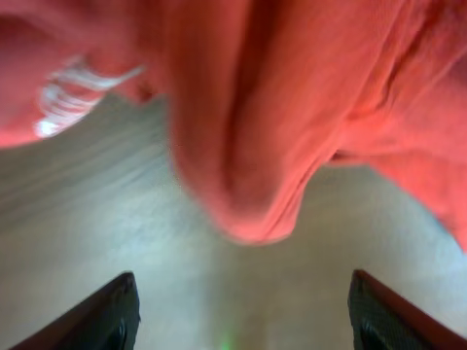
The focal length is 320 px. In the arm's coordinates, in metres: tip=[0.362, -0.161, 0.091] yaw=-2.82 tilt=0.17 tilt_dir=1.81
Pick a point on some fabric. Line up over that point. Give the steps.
Fabric: at (399, 86)
Where the gripper would land: (245, 225)
Error right in the picture ≈ 0.053 m
Error up in the picture ≈ 0.045 m
Picture right, in the arm's axes = (cos(yaw), sin(yaw)) = (cos(-2.82), sin(-2.82)) = (-0.949, -0.316)
Picture up, in the arm's axes = (-sin(yaw), cos(yaw)) = (0.316, -0.949)
Move = error right × picture right + error up × picture up = 0.053 × (-0.949, -0.316) + 0.045 × (0.316, -0.949) = (-0.036, -0.059) m
Goal = tip + move = (0.362, -0.161) + (-0.036, -0.059) = (0.326, -0.220) m
Length of the move = √((-0.036)² + (-0.059)²) = 0.069 m
Lined up to begin with (within 0.02 m)? 0.069 ≥ 0.02, so no
